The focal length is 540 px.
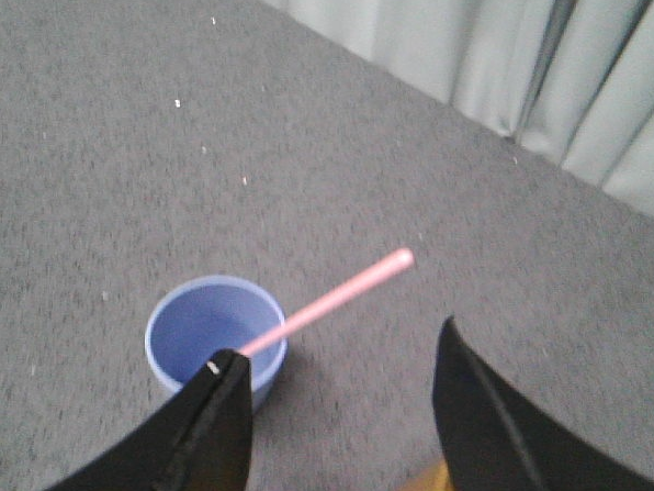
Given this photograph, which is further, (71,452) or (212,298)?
(71,452)

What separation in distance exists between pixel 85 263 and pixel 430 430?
0.301 m

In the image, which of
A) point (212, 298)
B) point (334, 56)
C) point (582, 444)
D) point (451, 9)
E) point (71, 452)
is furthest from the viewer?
point (334, 56)

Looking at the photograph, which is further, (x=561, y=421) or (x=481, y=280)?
(x=481, y=280)

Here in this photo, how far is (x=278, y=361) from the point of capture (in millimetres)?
303

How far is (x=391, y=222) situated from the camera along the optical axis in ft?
1.708

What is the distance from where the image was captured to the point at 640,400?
0.451m

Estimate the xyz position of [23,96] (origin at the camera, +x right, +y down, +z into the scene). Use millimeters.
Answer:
(-300, -148, 537)

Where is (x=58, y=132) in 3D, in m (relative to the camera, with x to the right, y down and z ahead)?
(-0.255, -0.108, 0.518)

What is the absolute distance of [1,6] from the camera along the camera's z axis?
24.28 inches

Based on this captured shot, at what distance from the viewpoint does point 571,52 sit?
0.517m

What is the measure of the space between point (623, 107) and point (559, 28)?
0.329 ft

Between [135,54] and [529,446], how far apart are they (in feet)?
2.067

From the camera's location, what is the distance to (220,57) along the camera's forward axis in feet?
2.052

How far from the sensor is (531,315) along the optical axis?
48.3 cm

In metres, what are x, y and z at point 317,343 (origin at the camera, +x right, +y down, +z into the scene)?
(-0.007, 0.078, 0.432)

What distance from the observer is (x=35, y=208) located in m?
0.464

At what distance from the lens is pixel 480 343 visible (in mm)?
457

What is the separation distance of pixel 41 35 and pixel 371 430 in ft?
1.774

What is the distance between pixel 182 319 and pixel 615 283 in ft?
1.344

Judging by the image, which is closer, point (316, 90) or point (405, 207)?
point (405, 207)

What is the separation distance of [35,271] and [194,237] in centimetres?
12.4

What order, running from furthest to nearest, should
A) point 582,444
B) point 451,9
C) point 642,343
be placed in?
point 451,9, point 642,343, point 582,444
